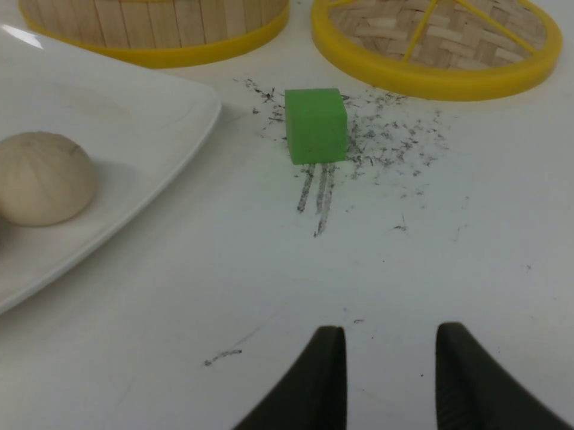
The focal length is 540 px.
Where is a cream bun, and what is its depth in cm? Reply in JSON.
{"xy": [37, 177], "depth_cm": 26.1}
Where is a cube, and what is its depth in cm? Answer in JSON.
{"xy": [315, 125], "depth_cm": 33.0}
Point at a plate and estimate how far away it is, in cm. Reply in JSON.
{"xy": [124, 119], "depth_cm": 35.5}
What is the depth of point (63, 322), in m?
0.247
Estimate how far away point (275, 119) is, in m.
0.382
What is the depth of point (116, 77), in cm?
37.8
